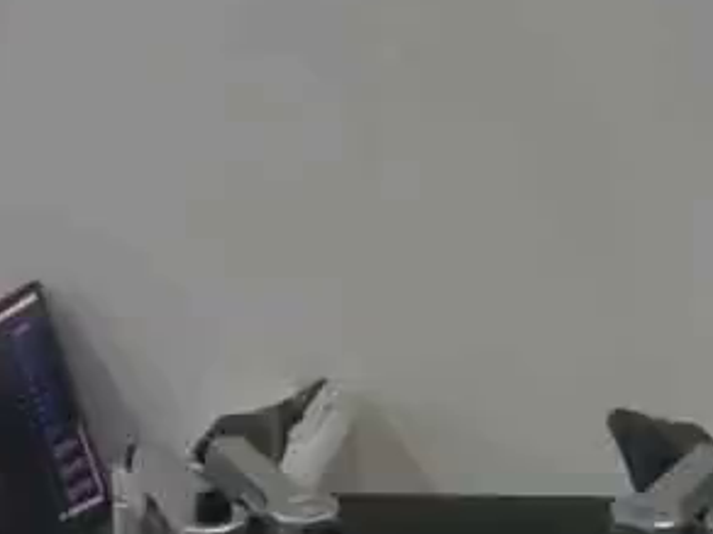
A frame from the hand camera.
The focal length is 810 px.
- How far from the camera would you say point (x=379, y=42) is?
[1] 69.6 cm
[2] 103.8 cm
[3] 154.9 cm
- 1
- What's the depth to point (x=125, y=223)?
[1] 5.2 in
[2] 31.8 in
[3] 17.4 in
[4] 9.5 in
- 2
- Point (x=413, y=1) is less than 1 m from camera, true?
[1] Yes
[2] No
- 1
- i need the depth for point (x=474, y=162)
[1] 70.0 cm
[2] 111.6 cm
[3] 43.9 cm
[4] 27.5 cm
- 1
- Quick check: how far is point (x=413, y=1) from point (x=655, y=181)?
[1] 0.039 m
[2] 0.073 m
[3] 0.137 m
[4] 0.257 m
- 4
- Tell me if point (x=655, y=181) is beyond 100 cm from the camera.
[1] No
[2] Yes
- 1
